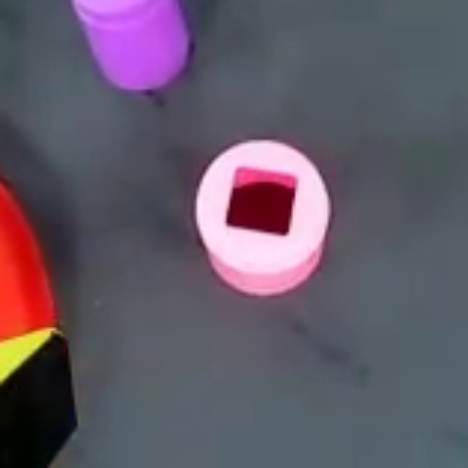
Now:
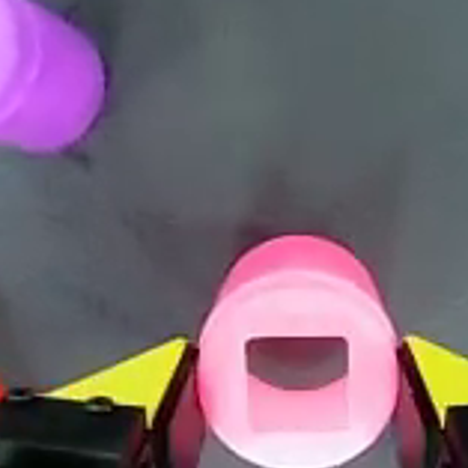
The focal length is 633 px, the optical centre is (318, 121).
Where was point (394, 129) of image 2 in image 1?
[384, 127]
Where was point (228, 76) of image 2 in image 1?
[275, 70]
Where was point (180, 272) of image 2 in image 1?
hidden
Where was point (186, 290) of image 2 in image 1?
hidden
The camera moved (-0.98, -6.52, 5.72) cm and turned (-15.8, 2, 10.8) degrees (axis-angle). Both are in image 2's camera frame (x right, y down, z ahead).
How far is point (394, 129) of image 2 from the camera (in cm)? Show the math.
Match in image 1: (384, 127)
Lens distortion: small
Without the rotation = (384, 127) rotated by (15.8, -2, -10.8) degrees = (347, -61)
Shift in y = -61 - 129 = -190 px
Pixels from centre = -61 - 121 = -182 px
Depth = (focal length · move down - pixels from centre · move ahead) / shift = (633 · (-6.52) - (-182) · 5.72) / (-190) = (-4127.16 - (-1041.04)) / (-190) = -3086.12 / (-190) = 16.2 cm
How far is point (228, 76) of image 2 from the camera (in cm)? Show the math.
Match in image 1: (275, 70)
Lens distortion: small
Without the rotation = (275, 70) rotated by (15.8, -2, -10.8) degrees = (223, -102)
Shift in y = -102 - 76 = -178 px
Pixels from centre = -102 - 121 = -223 px
Depth = (focal length · move down - pixels from centre · move ahead) / shift = (633 · (-6.52) - (-223) · 5.72) / (-178) = (-4127.16 - (-1275.56)) / (-178) = -2851.6 / (-178) = 16.0 cm
